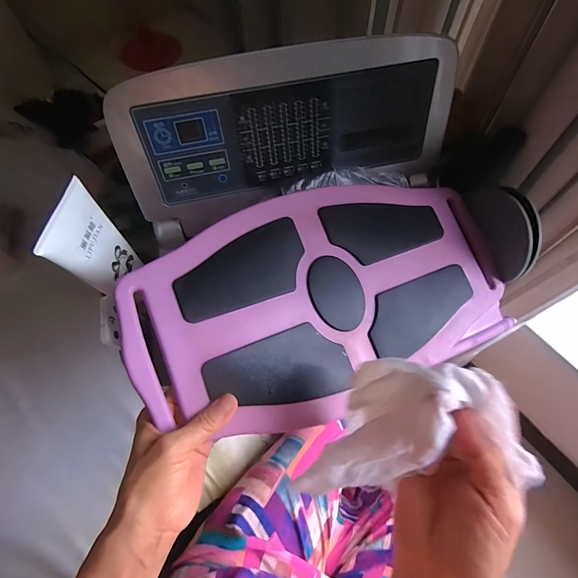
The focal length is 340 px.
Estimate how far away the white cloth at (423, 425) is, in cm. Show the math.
Opposite edges: (293, 481), (544, 475)
Actual size: about 17.4 cm
Apparent size = sqrt((544 - 293)^2 + (481 - 475)^2) = 251 px
Distance from the camera = focal length * actual size / apparent size = 340 * 17.4 / 251 = 23.6 cm
